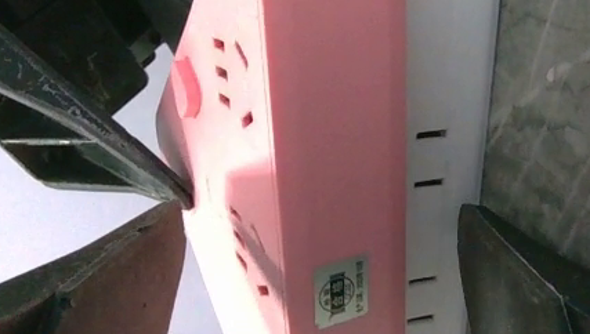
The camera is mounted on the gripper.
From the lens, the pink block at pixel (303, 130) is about 4 inches away.
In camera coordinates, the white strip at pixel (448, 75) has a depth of 5 inches.
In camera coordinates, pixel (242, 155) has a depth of 5 inches.
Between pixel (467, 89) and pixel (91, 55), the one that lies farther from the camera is pixel (91, 55).
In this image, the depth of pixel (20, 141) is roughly 9 inches.
